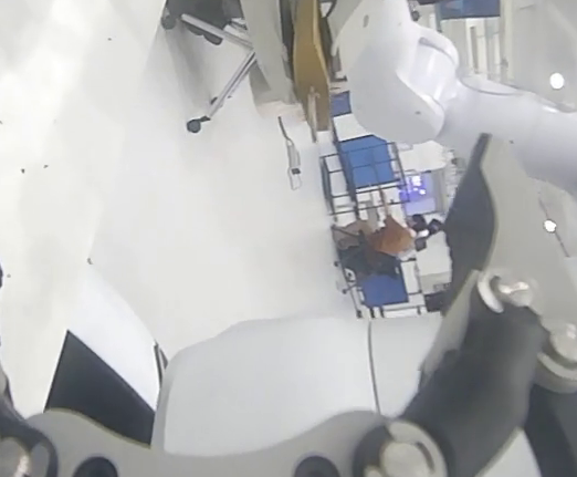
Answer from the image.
From the camera's viewpoint, the farther of the surface at <308, 373> and the surface at <496, 344> is the surface at <308, 373>.
The surface at <206, 17> sits 2.412 meters from the camera.
The distance separating the surface at <496, 344> and the surface at <308, 373> is roughly 0.401 meters.
Of the surface at <493, 93> and the surface at <523, 328>, the one sitting further away is the surface at <493, 93>.
The distance between the lens and the surface at <144, 214> is 1.902 meters.
The range from the camera to the surface at <39, 234> is 0.278 meters.
